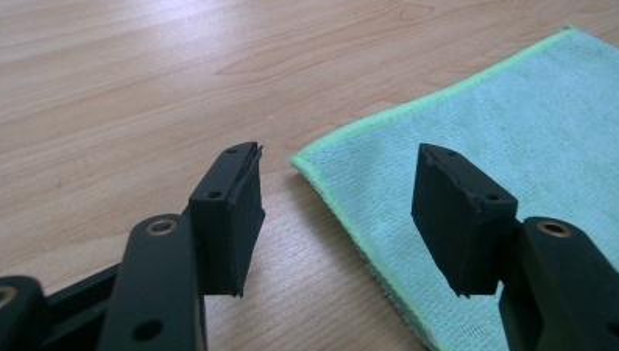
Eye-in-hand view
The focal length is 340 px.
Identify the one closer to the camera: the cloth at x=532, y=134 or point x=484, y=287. Point x=484, y=287
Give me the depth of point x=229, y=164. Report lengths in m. 0.09 m
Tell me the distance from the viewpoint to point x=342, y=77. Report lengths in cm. 19 cm
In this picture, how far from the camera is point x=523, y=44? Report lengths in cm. 22 cm
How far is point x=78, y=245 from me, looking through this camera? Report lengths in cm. 13 cm
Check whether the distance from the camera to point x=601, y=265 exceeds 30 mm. Yes
